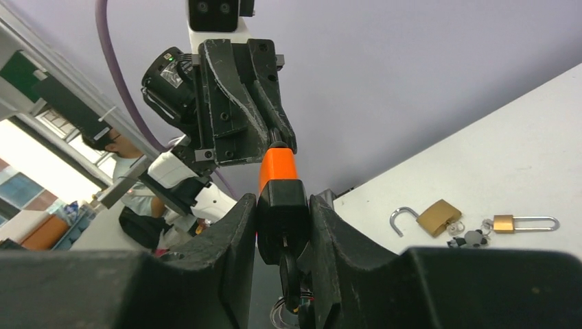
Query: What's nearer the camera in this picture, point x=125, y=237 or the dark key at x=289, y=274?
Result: The dark key at x=289, y=274
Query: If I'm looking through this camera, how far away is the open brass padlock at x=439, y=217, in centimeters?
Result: Approximately 54.9 cm
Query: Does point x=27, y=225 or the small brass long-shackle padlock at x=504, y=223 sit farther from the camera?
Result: Point x=27, y=225
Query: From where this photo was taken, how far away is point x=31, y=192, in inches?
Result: Approximately 102.3 in
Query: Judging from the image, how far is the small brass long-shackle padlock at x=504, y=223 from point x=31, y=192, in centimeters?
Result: Approximately 337.5 cm
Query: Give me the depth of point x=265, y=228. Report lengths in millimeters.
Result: Approximately 127 mm
